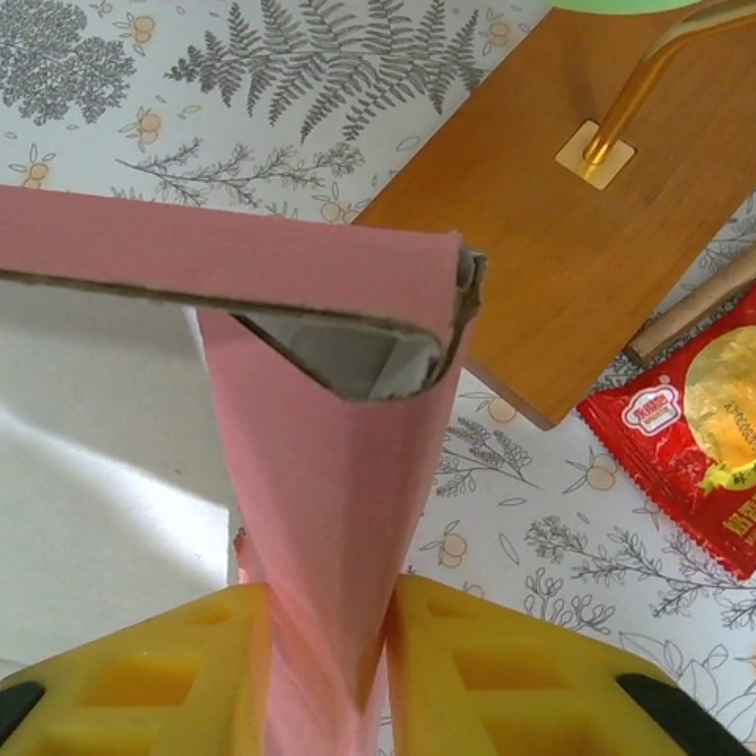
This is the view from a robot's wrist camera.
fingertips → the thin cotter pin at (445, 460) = No thin cotter pin visible
wooden board pixel = (566, 268)
red-yellow packet (x, y) = (723, 426)
